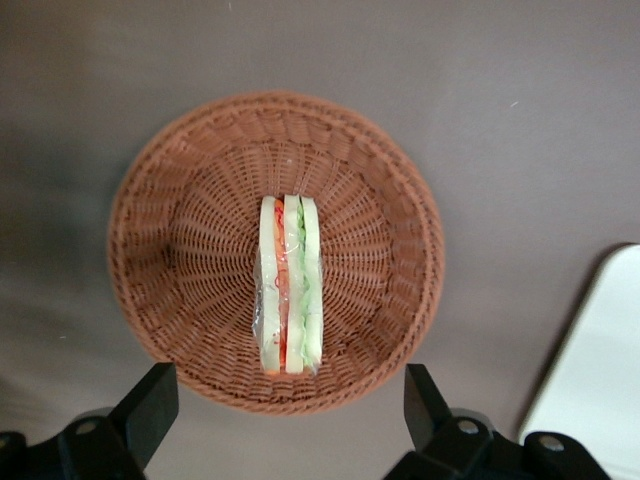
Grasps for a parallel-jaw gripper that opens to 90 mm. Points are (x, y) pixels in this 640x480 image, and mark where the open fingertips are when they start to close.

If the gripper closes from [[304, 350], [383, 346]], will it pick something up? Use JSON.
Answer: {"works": false, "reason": "finger_hits_object"}

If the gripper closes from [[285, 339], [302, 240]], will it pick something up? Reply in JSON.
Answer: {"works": false, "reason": "finger_hits_object"}

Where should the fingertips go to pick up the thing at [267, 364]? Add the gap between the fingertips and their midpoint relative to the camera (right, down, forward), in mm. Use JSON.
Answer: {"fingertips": [[240, 293], [347, 289]], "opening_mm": 85, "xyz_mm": [-23, 37, 308]}

